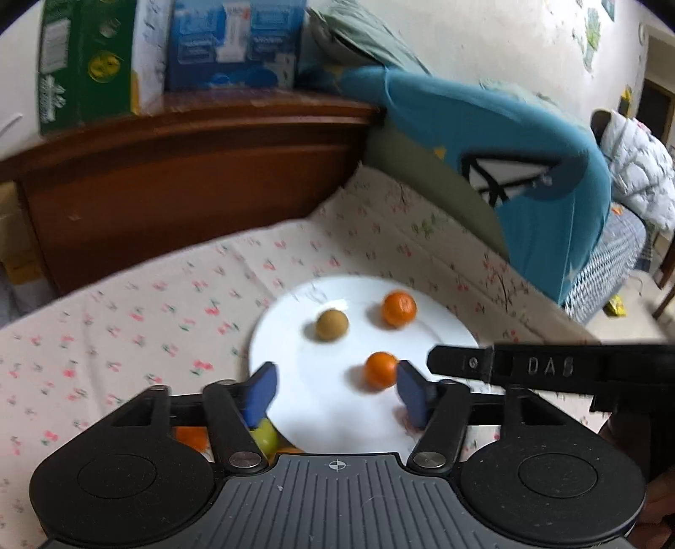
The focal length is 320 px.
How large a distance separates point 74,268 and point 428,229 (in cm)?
43.8

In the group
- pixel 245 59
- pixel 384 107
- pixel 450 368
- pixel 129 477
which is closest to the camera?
pixel 129 477

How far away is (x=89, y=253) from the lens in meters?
0.294

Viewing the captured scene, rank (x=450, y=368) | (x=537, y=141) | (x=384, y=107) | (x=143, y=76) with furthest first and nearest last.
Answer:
(x=384, y=107) → (x=143, y=76) → (x=537, y=141) → (x=450, y=368)

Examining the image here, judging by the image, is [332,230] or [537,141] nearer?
[537,141]

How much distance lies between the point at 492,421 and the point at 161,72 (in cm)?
62.5

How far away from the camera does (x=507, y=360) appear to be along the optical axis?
114mm

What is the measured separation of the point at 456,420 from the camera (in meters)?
0.076

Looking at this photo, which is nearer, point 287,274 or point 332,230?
point 287,274

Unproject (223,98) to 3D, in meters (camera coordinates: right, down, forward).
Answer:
(-0.141, -0.238, 0.317)

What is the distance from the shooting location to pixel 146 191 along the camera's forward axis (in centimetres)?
29.6

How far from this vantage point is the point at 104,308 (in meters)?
0.252

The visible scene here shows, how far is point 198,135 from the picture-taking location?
11.39 inches

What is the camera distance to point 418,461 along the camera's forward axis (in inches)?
2.37

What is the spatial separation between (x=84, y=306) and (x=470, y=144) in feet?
1.429

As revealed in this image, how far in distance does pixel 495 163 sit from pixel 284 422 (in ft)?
0.972

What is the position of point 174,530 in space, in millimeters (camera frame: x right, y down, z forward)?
(-28, 41, 37)

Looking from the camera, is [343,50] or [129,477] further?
[343,50]

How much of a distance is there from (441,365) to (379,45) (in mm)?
474

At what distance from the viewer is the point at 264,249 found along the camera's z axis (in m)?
0.365

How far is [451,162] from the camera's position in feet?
1.012

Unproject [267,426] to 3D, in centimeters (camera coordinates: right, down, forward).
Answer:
(-4.7, 9.0, 19.3)

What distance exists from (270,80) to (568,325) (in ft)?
1.863
